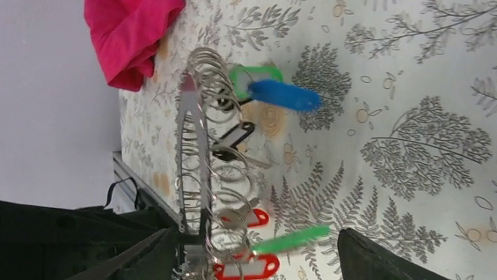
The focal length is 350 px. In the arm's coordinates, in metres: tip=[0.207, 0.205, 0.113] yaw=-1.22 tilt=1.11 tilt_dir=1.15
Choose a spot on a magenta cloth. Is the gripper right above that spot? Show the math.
Magenta cloth: at (129, 10)
Going straight down, the gripper lands at: (402, 200)
Gap right in the picture: about -0.395 m
Gap up in the picture: about 0.196 m
Picture right, in the arm's axes = (cos(yaw), sin(yaw)) = (cos(-1.22), sin(-1.22)) = (0.344, -0.939)
Picture up, in the arm's axes = (-sin(yaw), cos(yaw)) = (0.939, 0.344)
Move = gap right * picture right + gap up * picture up = -0.395 * (0.344, -0.939) + 0.196 * (0.939, 0.344) = (0.048, 0.438) m
Target = tip + move = (0.207, 0.205) + (0.048, 0.438) = (0.255, 0.643) m
Length of the move = sqrt(0.048^2 + 0.438^2) = 0.441 m
Lined up (within 0.02 m)? 0.441 >= 0.02, so no
